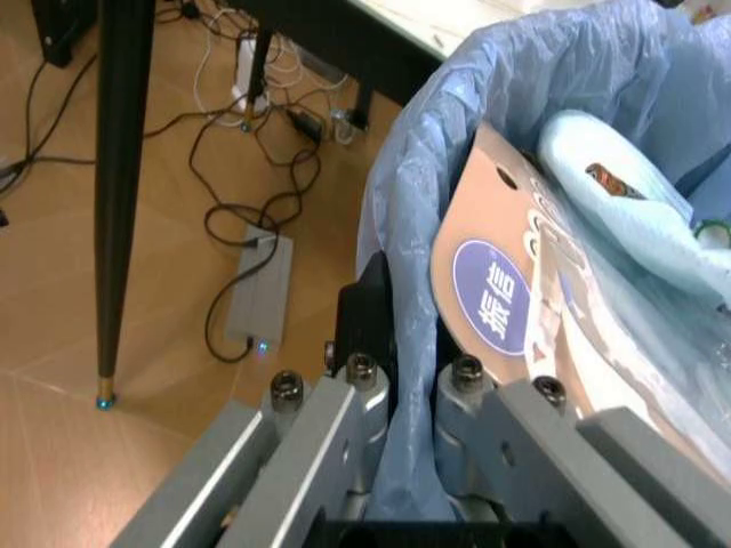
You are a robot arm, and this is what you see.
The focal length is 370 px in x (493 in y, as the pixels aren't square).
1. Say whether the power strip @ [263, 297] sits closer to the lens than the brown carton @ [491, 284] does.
No
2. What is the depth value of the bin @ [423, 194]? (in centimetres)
14.9 cm
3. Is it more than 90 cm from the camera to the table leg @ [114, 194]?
No
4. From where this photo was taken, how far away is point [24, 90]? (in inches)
38.4 in
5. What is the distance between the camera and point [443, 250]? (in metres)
0.140 m
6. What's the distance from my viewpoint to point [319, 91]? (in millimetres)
1471 mm
